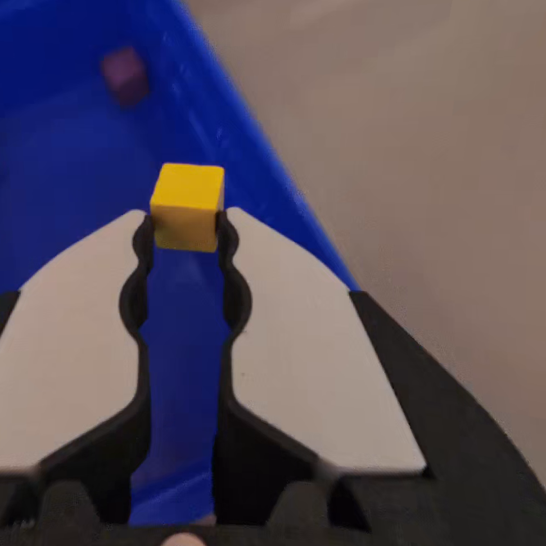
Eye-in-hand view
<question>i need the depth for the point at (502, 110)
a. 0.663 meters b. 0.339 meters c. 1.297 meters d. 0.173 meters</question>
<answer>b</answer>
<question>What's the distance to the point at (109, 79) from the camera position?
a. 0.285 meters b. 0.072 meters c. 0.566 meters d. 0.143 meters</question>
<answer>a</answer>
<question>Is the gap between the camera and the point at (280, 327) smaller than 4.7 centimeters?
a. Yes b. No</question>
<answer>b</answer>
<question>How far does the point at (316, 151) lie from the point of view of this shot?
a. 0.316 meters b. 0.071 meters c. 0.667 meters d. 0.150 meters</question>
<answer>a</answer>
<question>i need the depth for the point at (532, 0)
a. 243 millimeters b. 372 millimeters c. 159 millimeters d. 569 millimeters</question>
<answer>b</answer>
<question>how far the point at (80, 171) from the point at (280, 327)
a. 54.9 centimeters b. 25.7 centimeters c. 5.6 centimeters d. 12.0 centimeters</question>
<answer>b</answer>
